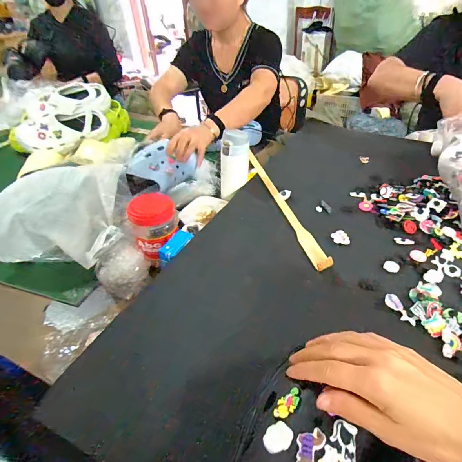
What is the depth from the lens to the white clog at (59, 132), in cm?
98.9
